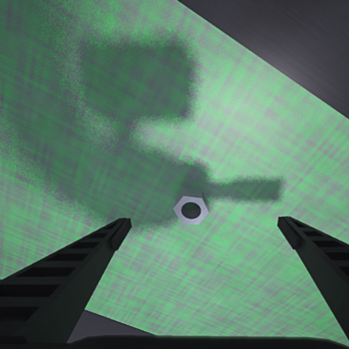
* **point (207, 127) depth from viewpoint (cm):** 12.2
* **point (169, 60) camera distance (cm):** 11.2
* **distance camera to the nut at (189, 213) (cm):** 14.6
